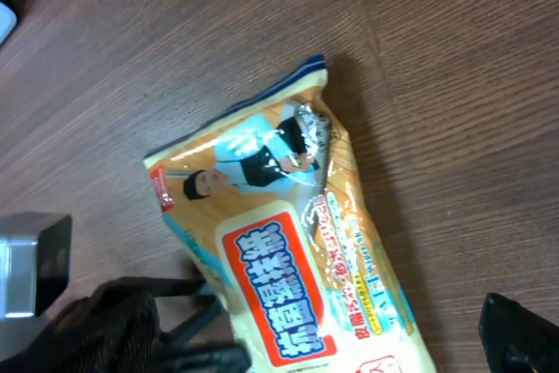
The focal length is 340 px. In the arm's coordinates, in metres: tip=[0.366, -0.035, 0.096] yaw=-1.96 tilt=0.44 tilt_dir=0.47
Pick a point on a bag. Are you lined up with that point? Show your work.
Bag: pixel (256, 176)
Spot straight below the gripper: (377, 227)
Error right in the image ~ -0.066 m
Error up in the image ~ 0.026 m
Image right, in the arm's axes = (cos(yaw), sin(yaw)) = (cos(-1.96), sin(-1.96)) = (-0.379, -0.925)
Image up, in the arm's axes = (-sin(yaw), cos(yaw)) = (0.925, -0.379)
Move = error right * image right + error up * image up = -0.066 * (-0.379, -0.925) + 0.026 * (0.925, -0.379) = (0.049, 0.051) m
New position = tip + move = (0.366, -0.035) + (0.049, 0.051) = (0.415, 0.016) m
Length of the move = sqrt(0.049**2 + 0.051**2) = 0.071 m
Lined up (within 0.02 m)? 0.071 >= 0.02, so no
